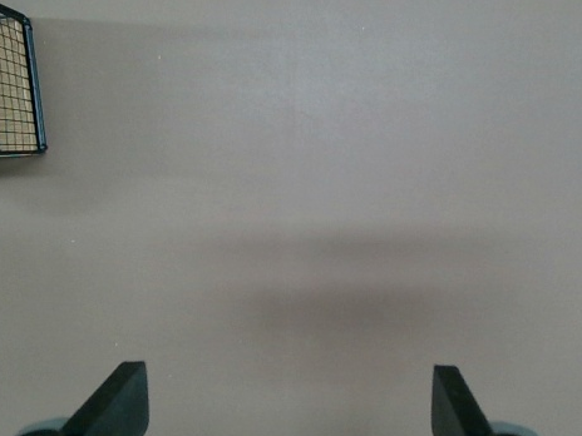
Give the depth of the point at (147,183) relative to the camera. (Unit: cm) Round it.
59

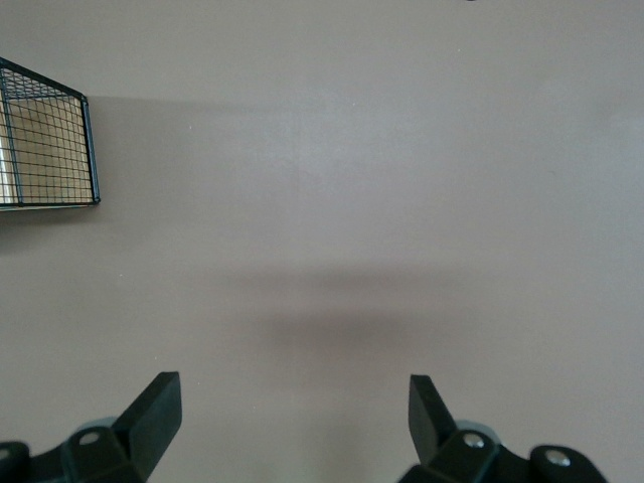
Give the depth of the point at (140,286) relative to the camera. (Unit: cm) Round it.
59

